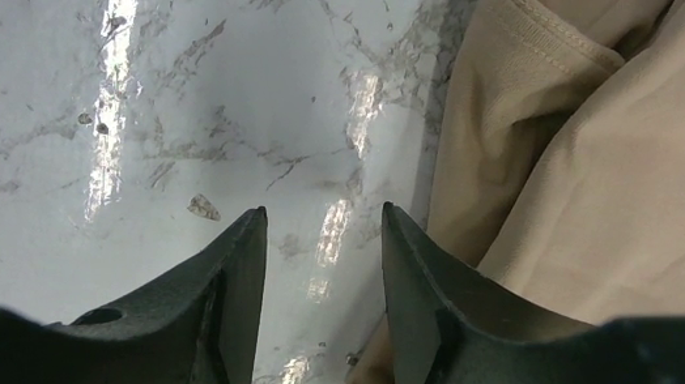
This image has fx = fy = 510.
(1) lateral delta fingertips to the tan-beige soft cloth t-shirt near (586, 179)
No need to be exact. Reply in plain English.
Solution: In the left-right direction, the tan-beige soft cloth t-shirt near (586, 179) is displaced from the claw by 7cm right.
